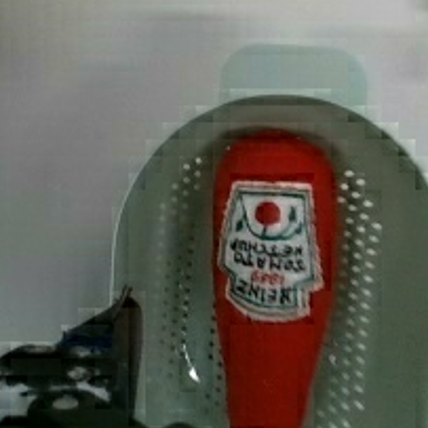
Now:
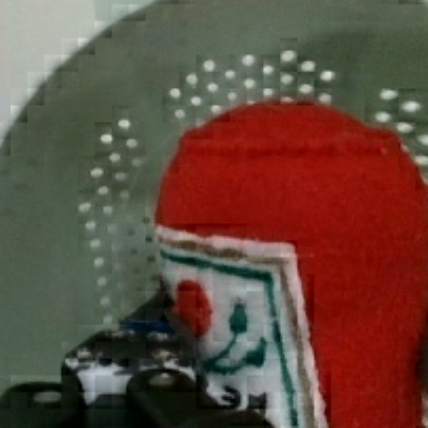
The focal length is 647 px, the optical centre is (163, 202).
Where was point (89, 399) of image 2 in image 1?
on the gripper
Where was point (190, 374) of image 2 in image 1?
on the gripper
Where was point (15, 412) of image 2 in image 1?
on the gripper
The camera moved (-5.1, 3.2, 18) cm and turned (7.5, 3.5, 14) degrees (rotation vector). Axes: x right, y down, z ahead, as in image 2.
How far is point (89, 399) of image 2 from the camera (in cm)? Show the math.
In image 1: it moves with the camera, so can't triangulate
Estimated depth ≈ 11.2 cm
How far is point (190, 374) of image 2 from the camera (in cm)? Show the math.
In image 1: it moves with the camera, so can't triangulate
Estimated depth ≈ 11.5 cm
